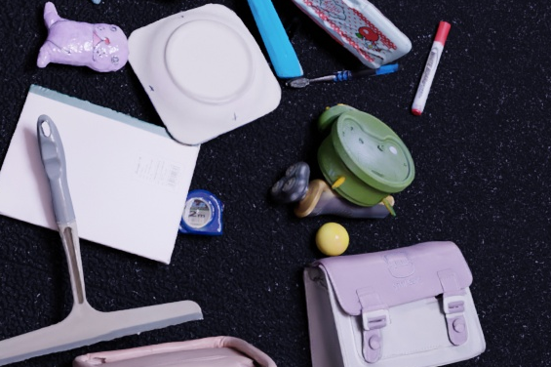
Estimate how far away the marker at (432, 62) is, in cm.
123.1
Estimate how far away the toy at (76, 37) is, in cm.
103.5
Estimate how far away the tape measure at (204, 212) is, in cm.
104.3
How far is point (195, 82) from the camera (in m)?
1.055
